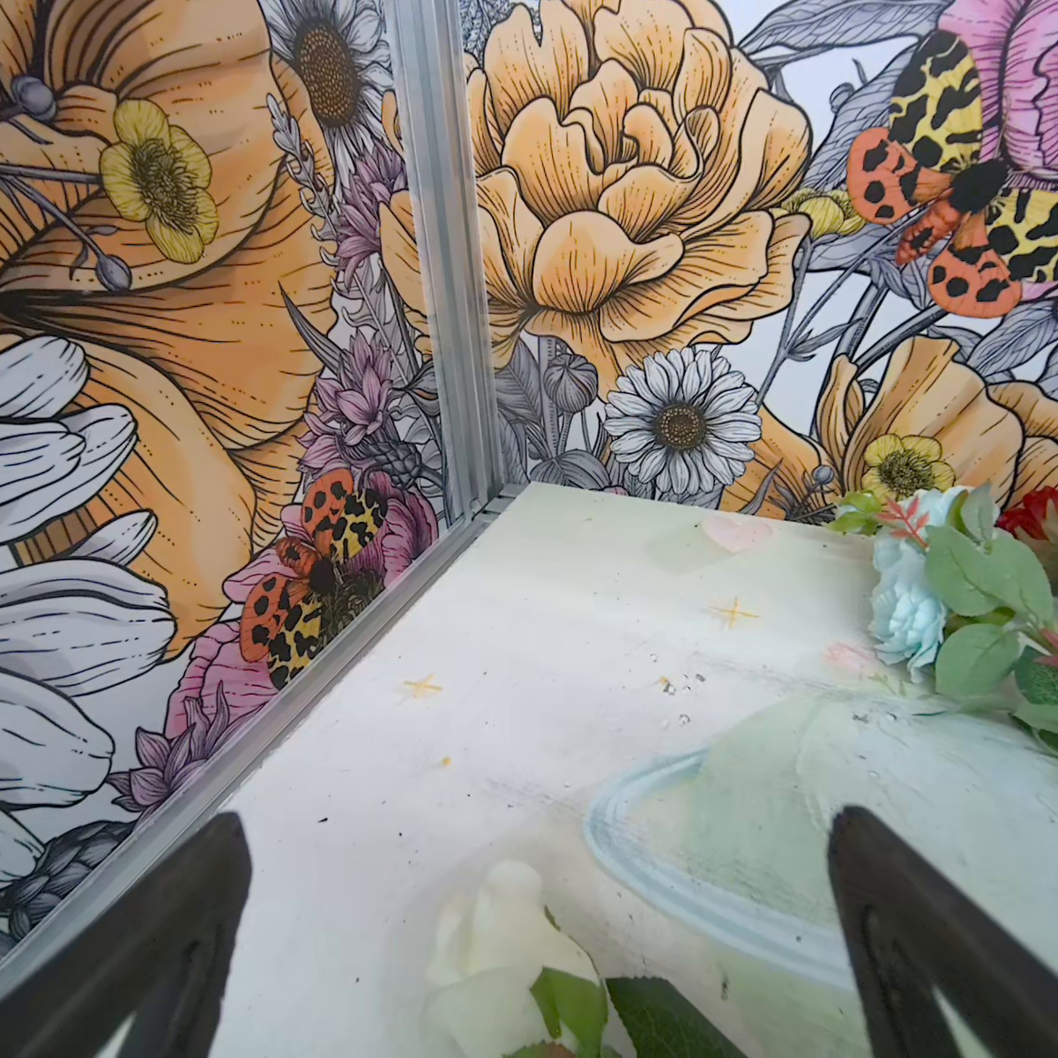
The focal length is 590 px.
Q: Starting above the white bloom located at <680, 406>, does the gripper need to move left in the image to reach the pale blue bloom located at <909, 614>?
A: No.
Q: If the pale blue bloom located at <909, 614> were moved halfway toward the white bloom located at <680, 406>, would it then be left of the white bloom located at <680, 406> in the camera's view?
A: No.
Q: If a lamp at the camera lit two equally pale objects, which would get less light, the white bloom located at <680, 406> or the pale blue bloom located at <909, 614>?
A: The white bloom.
Q: When handing tools across in bottom-to-top image order, which of the pale blue bloom located at <909, 614> or the white bloom located at <680, 406> passes over first?
A: The pale blue bloom.
Q: If the screen darkens row by row starting at the bottom, which of the pale blue bloom located at <909, 614> or the white bloom located at <680, 406> goes dark first?
A: The pale blue bloom.
